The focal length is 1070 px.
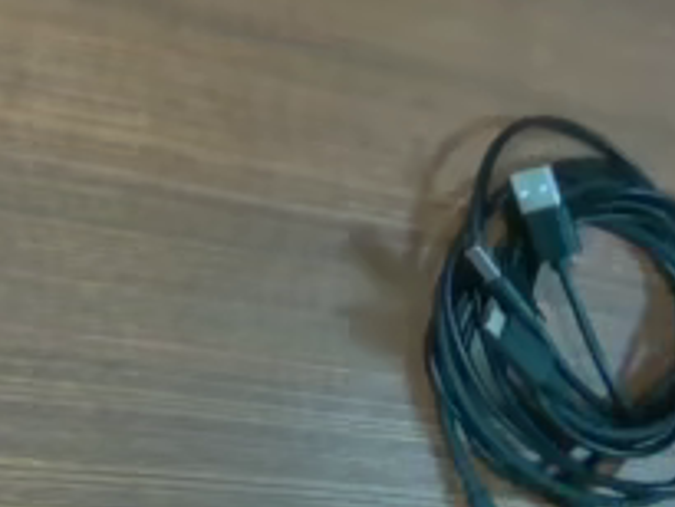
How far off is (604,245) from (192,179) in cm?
15.2

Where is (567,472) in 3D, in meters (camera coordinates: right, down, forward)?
(0.067, 0.066, 0.345)

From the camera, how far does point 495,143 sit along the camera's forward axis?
35.8 centimetres

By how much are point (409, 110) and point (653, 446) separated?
0.423 feet

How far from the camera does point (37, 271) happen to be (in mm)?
283

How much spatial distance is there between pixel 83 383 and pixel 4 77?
88 millimetres

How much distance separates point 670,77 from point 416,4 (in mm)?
109

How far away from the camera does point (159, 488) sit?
29.1cm

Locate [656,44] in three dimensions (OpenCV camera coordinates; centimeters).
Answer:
(11.4, -7.8, 41.6)

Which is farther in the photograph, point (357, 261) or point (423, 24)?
point (423, 24)

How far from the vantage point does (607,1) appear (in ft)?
1.34

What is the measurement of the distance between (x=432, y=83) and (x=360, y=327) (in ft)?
0.29

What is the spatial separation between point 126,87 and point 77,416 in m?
0.10

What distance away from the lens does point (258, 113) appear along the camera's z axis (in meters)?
0.33

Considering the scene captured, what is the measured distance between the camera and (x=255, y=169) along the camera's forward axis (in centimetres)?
32.3

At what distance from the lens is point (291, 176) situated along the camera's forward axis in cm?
32.9

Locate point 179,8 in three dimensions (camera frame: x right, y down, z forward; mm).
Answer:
(-48, -75, 320)

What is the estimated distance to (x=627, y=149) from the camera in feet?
1.31

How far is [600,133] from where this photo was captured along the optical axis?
15.56 inches

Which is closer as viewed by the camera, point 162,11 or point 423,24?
point 162,11
